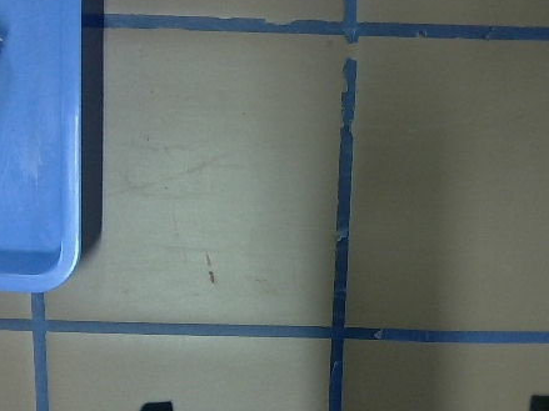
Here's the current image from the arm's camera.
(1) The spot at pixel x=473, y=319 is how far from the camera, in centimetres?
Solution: The spot at pixel x=473, y=319 sits about 46.3 centimetres away.
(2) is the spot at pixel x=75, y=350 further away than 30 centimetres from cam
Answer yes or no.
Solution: yes
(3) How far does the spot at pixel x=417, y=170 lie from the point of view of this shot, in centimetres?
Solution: 44.4 centimetres or so.
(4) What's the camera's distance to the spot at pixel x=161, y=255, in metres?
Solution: Somewhere near 0.463 metres.
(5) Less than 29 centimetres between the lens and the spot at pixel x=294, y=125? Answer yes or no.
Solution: no
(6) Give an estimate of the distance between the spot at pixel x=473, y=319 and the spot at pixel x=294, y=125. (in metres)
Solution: Straight line: 0.212 metres.
